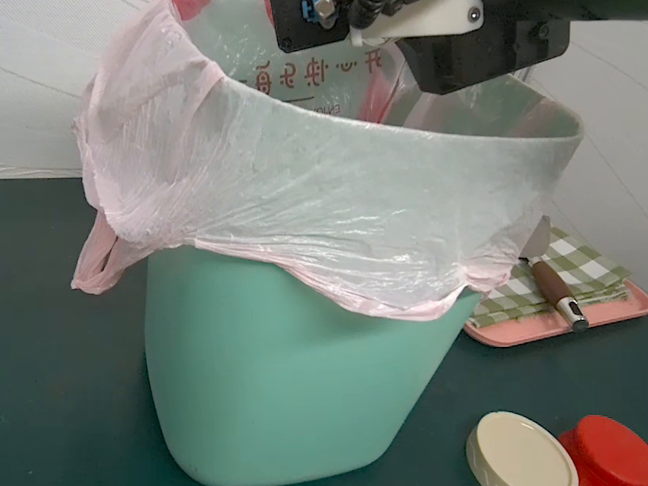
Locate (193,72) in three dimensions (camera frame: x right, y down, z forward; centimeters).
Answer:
(-5.6, -6.7, 22.0)

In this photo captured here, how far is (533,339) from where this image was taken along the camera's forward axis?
59.7cm

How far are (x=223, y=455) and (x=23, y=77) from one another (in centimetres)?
42.3

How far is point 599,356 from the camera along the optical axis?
61.8cm

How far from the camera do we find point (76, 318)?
431mm

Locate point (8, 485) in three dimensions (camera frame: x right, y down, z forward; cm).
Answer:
(-19.7, 14.2, 30.6)

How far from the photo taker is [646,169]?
782 millimetres

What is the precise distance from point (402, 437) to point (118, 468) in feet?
0.73

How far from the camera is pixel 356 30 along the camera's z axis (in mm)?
210

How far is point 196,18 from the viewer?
312 mm

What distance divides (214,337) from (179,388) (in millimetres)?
63

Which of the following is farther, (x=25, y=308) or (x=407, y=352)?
(x=25, y=308)

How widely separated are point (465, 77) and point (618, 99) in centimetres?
66.0

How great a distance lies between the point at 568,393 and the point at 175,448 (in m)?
0.39

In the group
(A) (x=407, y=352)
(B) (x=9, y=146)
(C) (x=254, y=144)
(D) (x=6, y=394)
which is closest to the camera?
(C) (x=254, y=144)

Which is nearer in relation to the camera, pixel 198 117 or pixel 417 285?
pixel 198 117

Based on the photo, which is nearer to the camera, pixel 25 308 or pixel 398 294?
pixel 398 294

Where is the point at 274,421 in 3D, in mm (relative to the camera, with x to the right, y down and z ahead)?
(-31, 98, 309)

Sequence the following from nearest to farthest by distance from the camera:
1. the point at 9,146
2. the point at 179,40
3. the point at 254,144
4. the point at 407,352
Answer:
the point at 254,144 < the point at 179,40 < the point at 407,352 < the point at 9,146

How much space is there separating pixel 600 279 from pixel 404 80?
49.6 cm

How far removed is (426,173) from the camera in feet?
0.75

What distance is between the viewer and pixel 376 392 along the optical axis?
12.89 inches

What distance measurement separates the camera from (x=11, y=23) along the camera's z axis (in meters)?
0.49
